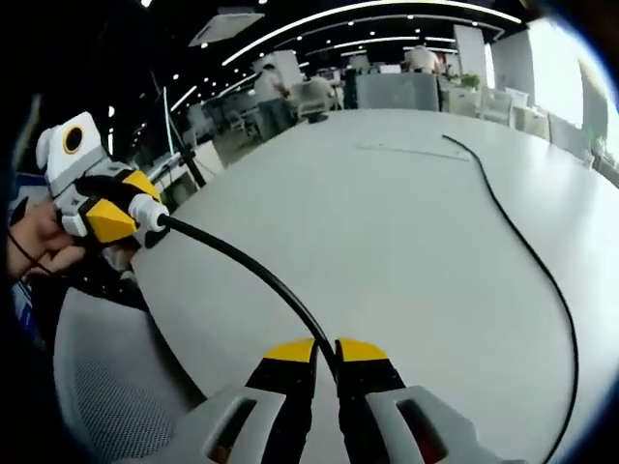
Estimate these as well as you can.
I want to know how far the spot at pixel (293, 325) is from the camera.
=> 7.7 inches
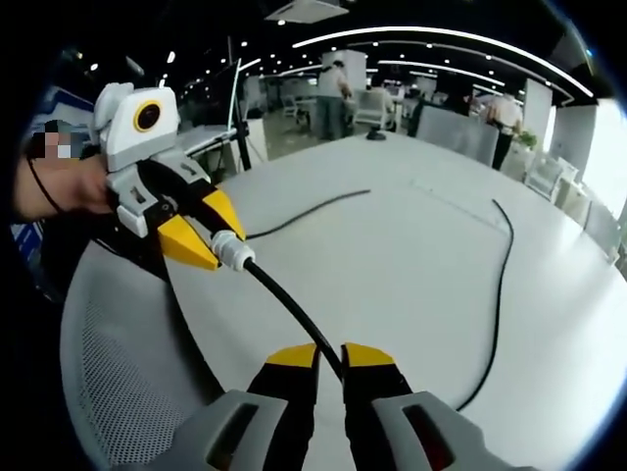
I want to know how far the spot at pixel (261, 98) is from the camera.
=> 160.0 inches
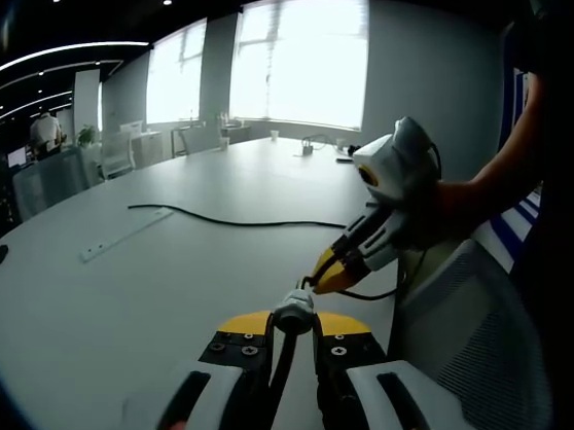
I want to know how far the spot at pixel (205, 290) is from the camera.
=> 12.8 inches
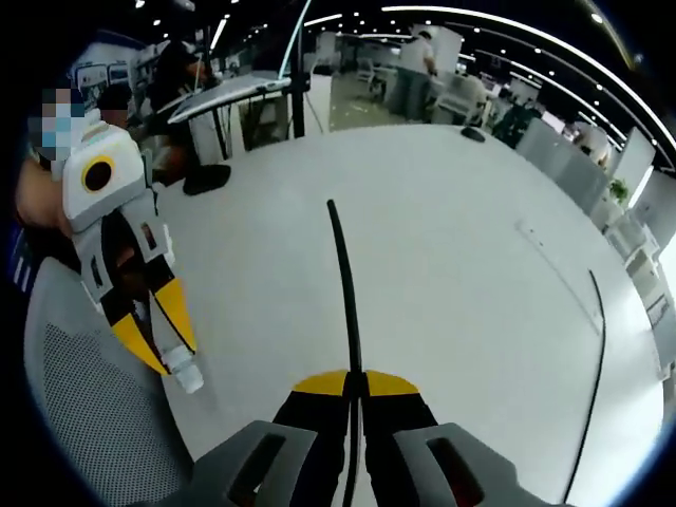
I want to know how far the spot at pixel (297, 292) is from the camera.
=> 8.9 inches
